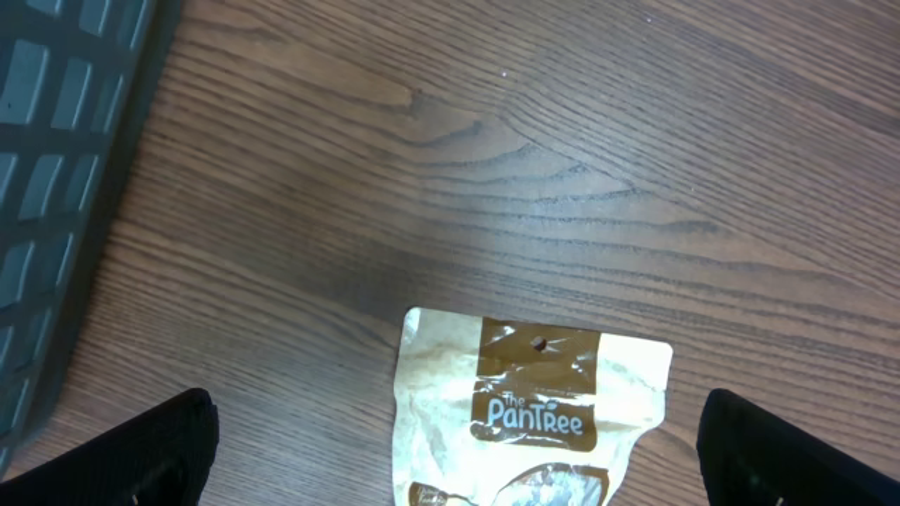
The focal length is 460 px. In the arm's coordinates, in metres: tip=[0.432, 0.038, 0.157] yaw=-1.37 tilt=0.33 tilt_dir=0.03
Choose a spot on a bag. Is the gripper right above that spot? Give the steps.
Bag: pixel (532, 399)
Spot straight below the gripper: (432, 278)
Gap right in the image ≈ 0.059 m
Gap up in the image ≈ -0.073 m
Image right, in the arm's axes = (cos(yaw), sin(yaw)) = (cos(-1.37), sin(-1.37)) = (0.199, -0.980)
Image up, in the arm's axes = (-sin(yaw), cos(yaw)) = (0.980, 0.199)
Move = gap right × image right + gap up × image up = 0.059 × (0.199, -0.980) + (-0.073) × (0.980, 0.199) = (-0.060, -0.072) m
New position = tip + move = (0.432, 0.038) + (-0.060, -0.072) = (0.372, -0.034) m
Length of the move = √((-0.060)² + (-0.072)²) = 0.094 m
Lined up (within 0.02 m)? 0.094 ≥ 0.02, so no
